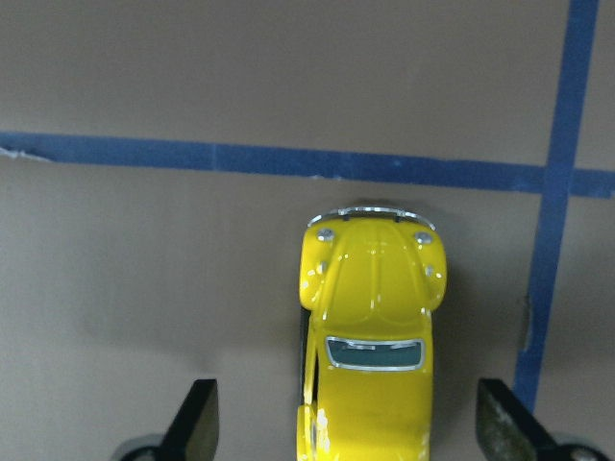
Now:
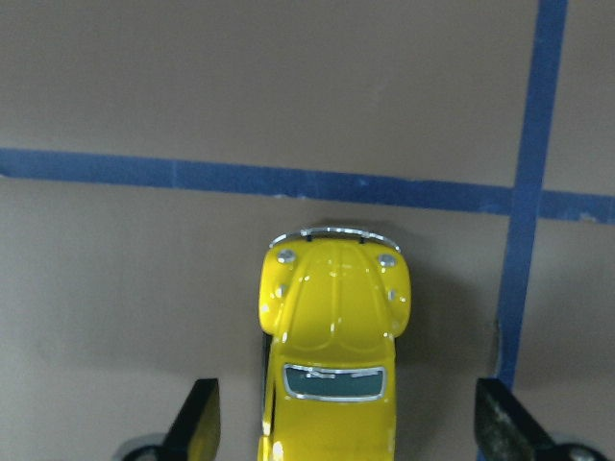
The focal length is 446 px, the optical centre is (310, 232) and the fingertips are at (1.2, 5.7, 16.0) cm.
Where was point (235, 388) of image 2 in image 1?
[275, 362]
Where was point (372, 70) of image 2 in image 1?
[406, 53]
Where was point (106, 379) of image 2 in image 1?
[151, 354]
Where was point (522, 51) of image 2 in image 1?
[555, 30]
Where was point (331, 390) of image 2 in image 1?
[372, 361]
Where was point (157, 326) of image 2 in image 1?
[199, 303]
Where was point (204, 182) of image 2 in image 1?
[243, 165]
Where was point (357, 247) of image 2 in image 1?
[394, 225]
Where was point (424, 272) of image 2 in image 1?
[456, 249]
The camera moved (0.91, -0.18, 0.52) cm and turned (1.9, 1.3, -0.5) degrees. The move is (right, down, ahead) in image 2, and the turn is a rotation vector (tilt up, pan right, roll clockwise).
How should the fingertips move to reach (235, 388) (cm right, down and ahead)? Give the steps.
Same point in image 1: (275, 362)
Lens distortion: small
Without the rotation = (275, 362) rotated by (-1.9, -1.3, 0.5) degrees = (263, 378)
Parallax in x = 263 - 235 = 28 px
Pixels from centre = 263 - 310 = -47 px
Depth = (focal length * move right - pixels from centre * move ahead) / parallax = (446 * 0.91 - (-47) * 0.52) / 28 = (405.86 - (-24.44)) / 28 = 430.3 / 28 = 15.4 cm
Right of the camera = (x - centre x) * depth / focal length = (235 - 310) * 15.4 / 446 = -2.6 cm
Down from the camera = (y - centre y) * depth / focal length = (388 - 232) * 15.4 / 446 = 5.4 cm
Offset = (right, down, depth) - fingertips = (-2.6, 5.4, 15.4) - (1.2, 5.7, 16.0) = (-3.8, -0.3, -0.6) cm
Between the fingers? maybe
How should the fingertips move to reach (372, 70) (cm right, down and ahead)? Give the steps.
Same point in image 1: (406, 53)
Lens distortion: small
Without the rotation = (406, 53) rotated by (-1.9, -1.3, 0.5) degrees = (396, 72)
Parallax in x = 396 - 372 = 24 px
Pixels from centre = 396 - 310 = 86 px
Depth = (focal length * move right - pixels from centre * move ahead) / parallax = (446 * 0.91 - 86 * 0.52) / 24 = (405.86 - 44.72) / 24 = 361.14 / 24 = 15.0 cm
Right of the camera = (x - centre x) * depth / focal length = (372 - 310) * 15.0 / 446 = 2.1 cm
Down from the camera = (y - centre y) * depth / focal length = (70 - 232) * 15.0 / 446 = -5.4 cm
Offset = (right, down, depth) - fingertips = (2.1, -5.4, 15.0) - (1.2, 5.7, 16.0) = (0.9, -11.1, -1.0) cm
Between the fingers? no
